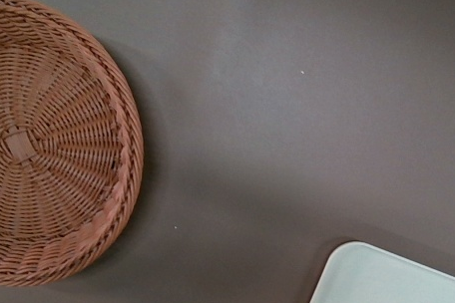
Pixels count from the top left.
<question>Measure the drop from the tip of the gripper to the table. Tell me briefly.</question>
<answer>The tips are 0.271 meters up.</answer>
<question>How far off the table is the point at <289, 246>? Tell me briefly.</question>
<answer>It's 0.000 meters up.</answer>
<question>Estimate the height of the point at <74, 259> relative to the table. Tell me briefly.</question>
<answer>It's 0.049 meters up.</answer>
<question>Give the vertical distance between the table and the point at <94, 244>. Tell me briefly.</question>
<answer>Its height is 0.048 meters.</answer>
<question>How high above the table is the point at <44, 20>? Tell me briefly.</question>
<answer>It's 0.049 meters up.</answer>
